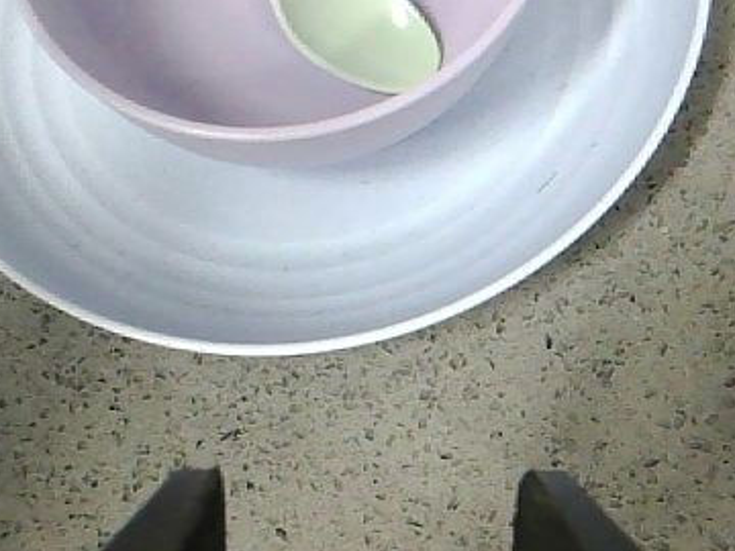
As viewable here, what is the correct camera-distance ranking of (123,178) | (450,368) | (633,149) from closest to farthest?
(633,149)
(450,368)
(123,178)

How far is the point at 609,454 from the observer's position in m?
0.242

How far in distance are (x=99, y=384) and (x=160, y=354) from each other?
0.018 m

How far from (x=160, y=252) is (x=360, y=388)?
0.063 meters

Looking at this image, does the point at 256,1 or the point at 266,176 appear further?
the point at 256,1

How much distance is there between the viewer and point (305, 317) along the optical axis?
24.1 centimetres

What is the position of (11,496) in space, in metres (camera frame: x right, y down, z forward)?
(-0.090, 0.056, 0.256)

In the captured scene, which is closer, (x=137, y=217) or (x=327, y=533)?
(x=327, y=533)

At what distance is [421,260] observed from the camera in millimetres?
249

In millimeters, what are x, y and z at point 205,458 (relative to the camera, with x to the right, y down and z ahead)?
(-41, 46, 253)

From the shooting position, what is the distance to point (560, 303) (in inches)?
10.10

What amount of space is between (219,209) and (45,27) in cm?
6.3

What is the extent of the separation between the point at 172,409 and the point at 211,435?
13 mm

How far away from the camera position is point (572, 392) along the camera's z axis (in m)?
0.248

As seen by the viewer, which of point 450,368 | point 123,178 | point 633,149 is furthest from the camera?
point 123,178

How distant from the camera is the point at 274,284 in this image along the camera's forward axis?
0.253 meters

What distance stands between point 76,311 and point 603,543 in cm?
16.5

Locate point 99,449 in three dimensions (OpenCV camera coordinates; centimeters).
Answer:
(-6.8, 4.5, 25.8)

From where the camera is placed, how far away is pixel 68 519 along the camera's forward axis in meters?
0.252

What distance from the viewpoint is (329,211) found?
0.264m

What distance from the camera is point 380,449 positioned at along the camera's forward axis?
0.815 feet

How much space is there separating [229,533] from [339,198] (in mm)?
90

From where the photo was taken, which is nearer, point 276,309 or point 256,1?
point 276,309
